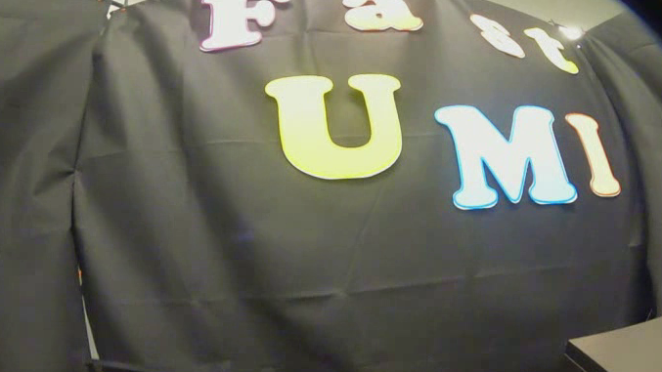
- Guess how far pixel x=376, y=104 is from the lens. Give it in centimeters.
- roughly 77.7 centimeters
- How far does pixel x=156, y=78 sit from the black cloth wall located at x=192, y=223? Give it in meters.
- roughly 0.454 meters
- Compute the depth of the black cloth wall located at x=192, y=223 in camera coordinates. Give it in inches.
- roughly 24.5 inches
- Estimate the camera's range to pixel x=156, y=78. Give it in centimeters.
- roughly 70.1 centimeters
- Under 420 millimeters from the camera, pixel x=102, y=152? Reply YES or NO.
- NO
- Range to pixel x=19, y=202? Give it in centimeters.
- roughly 41.4 centimeters
